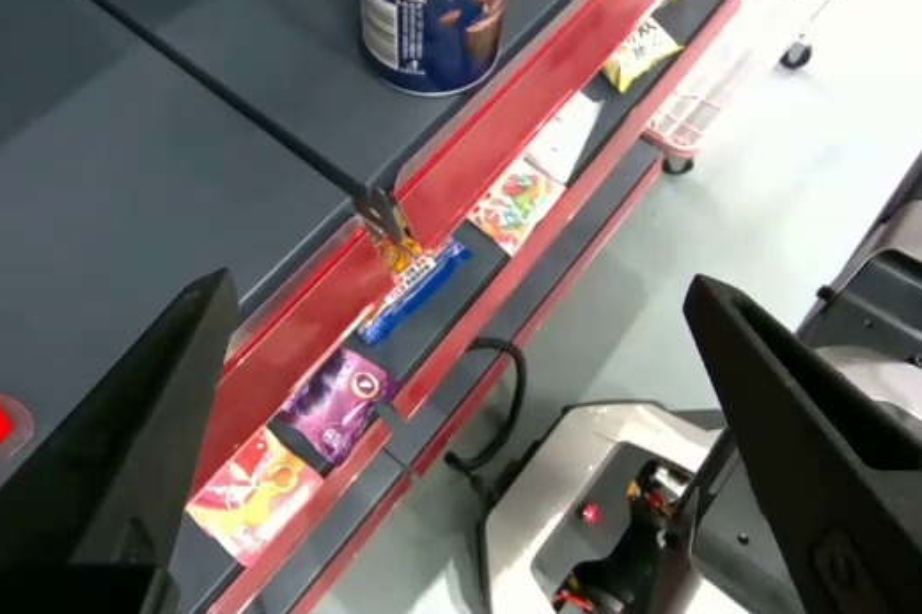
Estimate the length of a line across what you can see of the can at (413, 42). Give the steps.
Real span ~ 6.0 cm
Opposite edges: (364, 42), (499, 42)
Span in pixels = 499 - 364 = 135 px
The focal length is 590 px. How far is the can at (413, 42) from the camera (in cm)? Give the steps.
Distance = focal length * real span / span in pixels = 590 * 6.0 / 135 = 26.2 cm
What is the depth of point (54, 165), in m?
0.249
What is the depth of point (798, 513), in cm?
9.0
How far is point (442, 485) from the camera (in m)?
1.090
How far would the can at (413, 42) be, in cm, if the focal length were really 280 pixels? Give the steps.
Distance = focal length * real span / span in pixels = 280 * 6.0 / 135 = 12.4 cm
